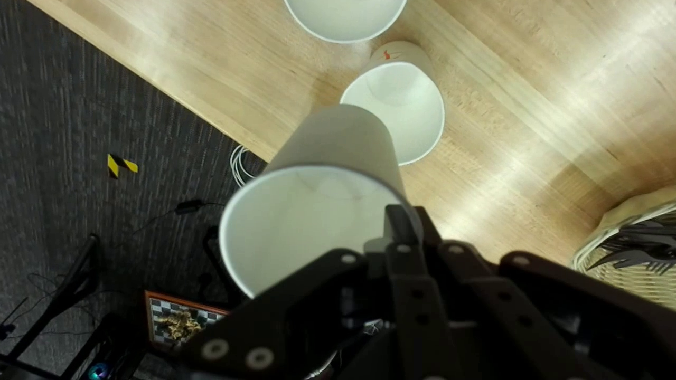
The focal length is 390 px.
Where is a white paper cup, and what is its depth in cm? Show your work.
Location: (344, 21)
Opposite edges: (296, 21), (394, 21)
Span in pixels = 394 - 296 = 98 px
Actual span ≈ 6.1 cm
Distance = focal length * actual span / span in pixels = 390 * 6.1 / 98 = 24.3 cm
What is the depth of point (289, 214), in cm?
20.5
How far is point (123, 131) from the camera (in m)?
1.71
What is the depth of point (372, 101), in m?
0.35
